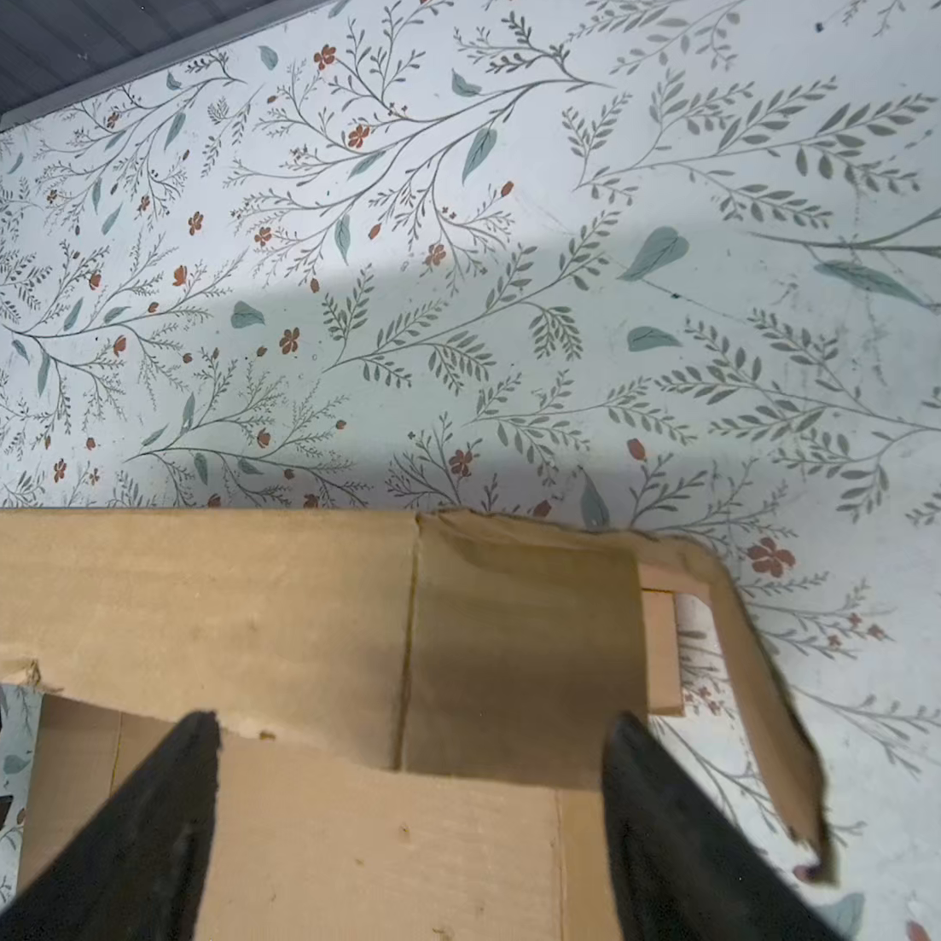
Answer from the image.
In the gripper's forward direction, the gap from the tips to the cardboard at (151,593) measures 5.1 cm.
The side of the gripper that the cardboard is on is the left.
